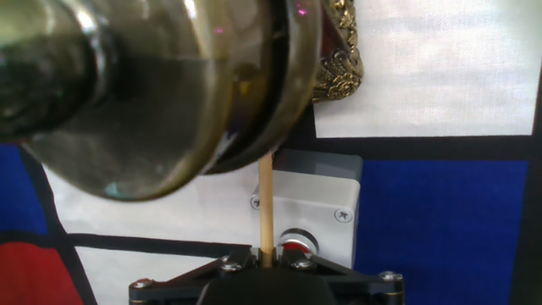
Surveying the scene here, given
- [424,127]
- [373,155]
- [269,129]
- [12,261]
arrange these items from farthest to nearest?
[12,261] → [373,155] → [424,127] → [269,129]

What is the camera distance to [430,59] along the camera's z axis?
0.902 feet

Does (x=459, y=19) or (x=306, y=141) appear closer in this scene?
(x=459, y=19)

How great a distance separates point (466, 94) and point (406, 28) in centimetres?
6.5

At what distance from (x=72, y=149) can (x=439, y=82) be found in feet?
0.889

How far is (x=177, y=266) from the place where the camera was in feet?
1.457

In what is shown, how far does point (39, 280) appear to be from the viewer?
53.6 centimetres

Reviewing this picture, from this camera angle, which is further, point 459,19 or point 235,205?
point 235,205

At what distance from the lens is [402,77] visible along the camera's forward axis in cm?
28.5

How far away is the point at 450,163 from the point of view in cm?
30.2

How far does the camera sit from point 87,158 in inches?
2.39

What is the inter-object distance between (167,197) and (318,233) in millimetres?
200

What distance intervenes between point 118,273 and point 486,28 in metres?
0.467

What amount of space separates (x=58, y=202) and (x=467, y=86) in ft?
1.467

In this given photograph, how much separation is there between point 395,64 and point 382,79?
0.045 feet

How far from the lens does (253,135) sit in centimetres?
6.7

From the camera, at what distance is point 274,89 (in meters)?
0.062

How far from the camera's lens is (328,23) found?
24.1cm

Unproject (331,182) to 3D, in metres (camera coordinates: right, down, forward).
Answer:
(0.043, 0.025, 0.282)

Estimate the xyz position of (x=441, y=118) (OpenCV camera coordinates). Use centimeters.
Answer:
(12.7, -2.3, 29.0)

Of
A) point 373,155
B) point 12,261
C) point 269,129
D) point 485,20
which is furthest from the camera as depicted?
point 12,261

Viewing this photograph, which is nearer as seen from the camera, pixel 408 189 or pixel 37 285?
pixel 408 189

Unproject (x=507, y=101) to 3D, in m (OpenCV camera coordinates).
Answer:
(0.165, -0.034, 0.272)
